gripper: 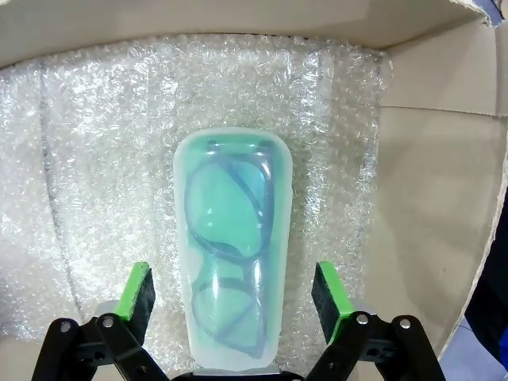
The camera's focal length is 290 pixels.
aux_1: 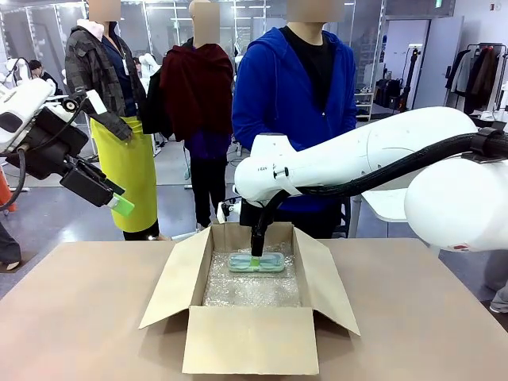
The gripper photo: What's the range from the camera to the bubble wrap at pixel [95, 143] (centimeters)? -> 15.8 cm.
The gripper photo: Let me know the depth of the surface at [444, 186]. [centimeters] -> 11.0 cm.
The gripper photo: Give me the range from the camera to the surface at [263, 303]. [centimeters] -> 16.4 cm.
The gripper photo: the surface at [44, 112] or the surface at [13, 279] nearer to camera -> The surface at [44, 112].
